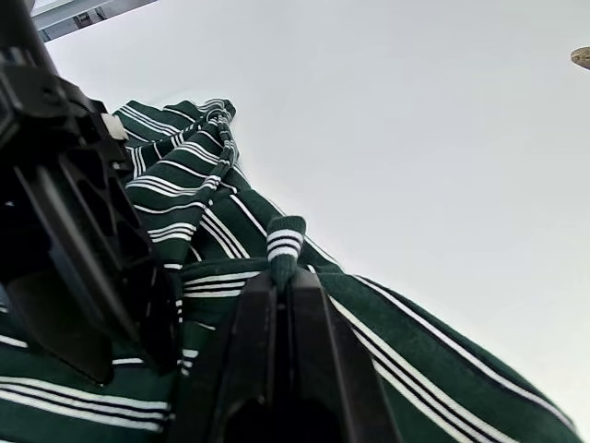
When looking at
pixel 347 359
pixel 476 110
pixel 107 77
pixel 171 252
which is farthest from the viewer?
pixel 107 77

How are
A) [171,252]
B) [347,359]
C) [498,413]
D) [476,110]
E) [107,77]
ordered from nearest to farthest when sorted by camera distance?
[347,359] < [498,413] < [171,252] < [476,110] < [107,77]

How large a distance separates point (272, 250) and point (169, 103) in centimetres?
22.4

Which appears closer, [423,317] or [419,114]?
[423,317]

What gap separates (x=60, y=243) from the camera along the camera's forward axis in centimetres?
7.7

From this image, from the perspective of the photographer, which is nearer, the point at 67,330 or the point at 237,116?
the point at 67,330

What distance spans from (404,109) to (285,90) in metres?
0.10

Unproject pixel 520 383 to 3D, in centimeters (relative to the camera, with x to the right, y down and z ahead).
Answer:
(7.4, 4.6, 9.1)

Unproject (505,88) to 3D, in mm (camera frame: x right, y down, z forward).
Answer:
(158, -114, 207)

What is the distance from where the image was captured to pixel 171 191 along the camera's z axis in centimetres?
16.6

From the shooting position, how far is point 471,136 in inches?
7.16

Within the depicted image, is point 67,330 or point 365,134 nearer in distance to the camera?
point 67,330

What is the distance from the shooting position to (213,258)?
0.433 feet

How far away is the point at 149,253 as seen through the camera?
9.4 cm

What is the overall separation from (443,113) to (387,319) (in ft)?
0.56

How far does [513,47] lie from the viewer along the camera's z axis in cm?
23.8

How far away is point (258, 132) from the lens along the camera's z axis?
0.22 meters

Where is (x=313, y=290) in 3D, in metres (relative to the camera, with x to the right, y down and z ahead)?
(0.006, 0.013, 0.077)

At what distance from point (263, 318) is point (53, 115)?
88mm

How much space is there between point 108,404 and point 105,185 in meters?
0.07

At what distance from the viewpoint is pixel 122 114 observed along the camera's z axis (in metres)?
0.24

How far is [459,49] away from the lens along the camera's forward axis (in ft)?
0.81

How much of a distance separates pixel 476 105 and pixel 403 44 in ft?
0.38
